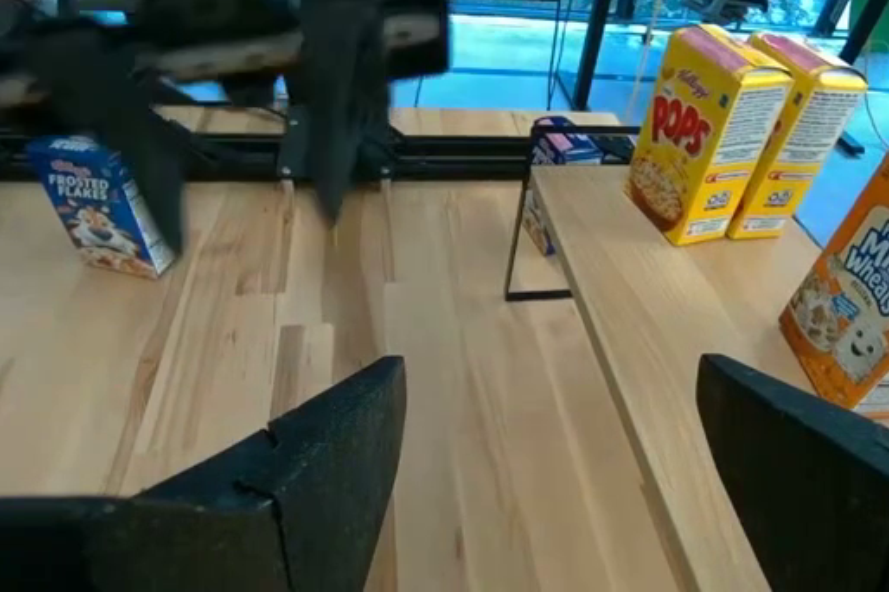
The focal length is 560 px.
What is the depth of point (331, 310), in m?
0.50
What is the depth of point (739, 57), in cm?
31.8
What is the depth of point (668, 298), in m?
0.35
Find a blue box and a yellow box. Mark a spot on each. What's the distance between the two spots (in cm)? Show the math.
Blue box: at (82, 170), depth ≈ 43.0 cm
Yellow box: at (723, 83), depth ≈ 31.8 cm
Gap across the image ≈ 45.4 cm
Depth gap = 43.0 - 31.8 = 11.2 cm
Straight-line distance = √(gap across the image² + depth gap²) = √(45.4² + 11.2²) = 46.8 cm
